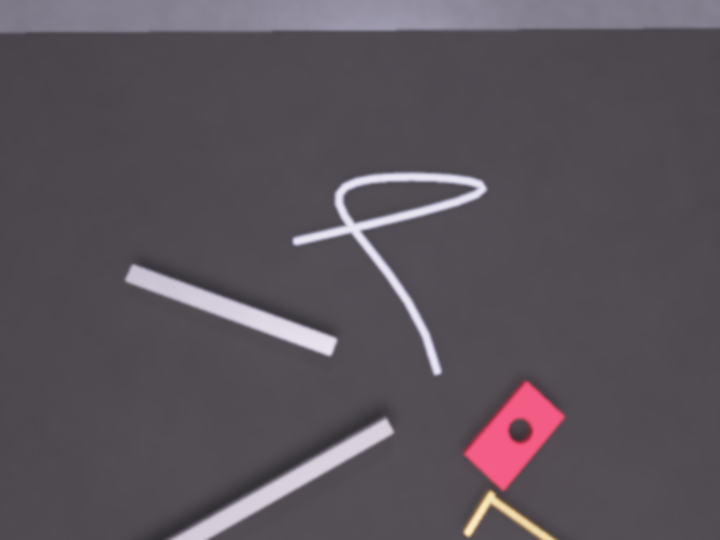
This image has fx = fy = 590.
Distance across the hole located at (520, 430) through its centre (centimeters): 2
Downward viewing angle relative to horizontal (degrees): 84
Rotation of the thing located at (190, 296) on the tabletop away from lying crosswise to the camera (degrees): 21
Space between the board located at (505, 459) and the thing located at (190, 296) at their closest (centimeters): 12
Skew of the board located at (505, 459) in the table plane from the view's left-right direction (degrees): 47
